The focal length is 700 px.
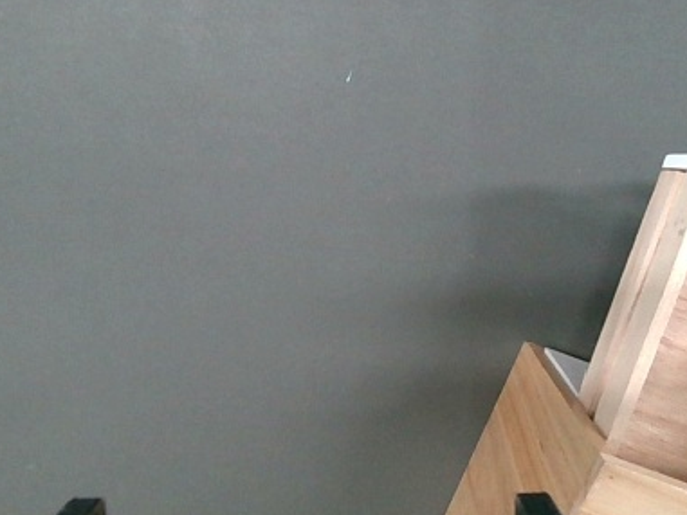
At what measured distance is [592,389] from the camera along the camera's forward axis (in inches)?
17.24

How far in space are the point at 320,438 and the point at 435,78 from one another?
1.023ft

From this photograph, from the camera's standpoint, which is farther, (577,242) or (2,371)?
(2,371)

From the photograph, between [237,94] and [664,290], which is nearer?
[664,290]

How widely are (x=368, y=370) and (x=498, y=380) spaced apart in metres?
0.109

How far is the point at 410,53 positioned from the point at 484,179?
0.111 meters

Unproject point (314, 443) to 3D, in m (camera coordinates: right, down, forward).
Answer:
(-0.025, 0.161, 0.599)

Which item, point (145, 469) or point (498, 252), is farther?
point (145, 469)

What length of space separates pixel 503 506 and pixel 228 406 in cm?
24.6

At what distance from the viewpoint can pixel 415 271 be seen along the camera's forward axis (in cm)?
56.3

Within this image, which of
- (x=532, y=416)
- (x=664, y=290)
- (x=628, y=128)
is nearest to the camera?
(x=664, y=290)

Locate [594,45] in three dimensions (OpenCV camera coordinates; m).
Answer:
(0.187, -0.158, 0.521)

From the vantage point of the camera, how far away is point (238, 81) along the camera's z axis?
0.540m

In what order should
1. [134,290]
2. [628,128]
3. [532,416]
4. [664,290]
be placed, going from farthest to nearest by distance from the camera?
[134,290] → [628,128] → [532,416] → [664,290]

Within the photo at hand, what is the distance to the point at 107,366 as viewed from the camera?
0.594 metres

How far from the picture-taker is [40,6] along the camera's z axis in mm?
537

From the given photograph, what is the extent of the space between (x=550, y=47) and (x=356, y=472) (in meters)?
0.382

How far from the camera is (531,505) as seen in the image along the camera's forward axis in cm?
14.0

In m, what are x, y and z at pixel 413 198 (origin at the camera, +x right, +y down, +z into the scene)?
(0.056, -0.046, 0.551)

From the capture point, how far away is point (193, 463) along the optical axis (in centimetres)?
60.8

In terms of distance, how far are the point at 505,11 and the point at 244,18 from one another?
195mm

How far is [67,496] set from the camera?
62.2 cm

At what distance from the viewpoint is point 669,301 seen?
0.385m
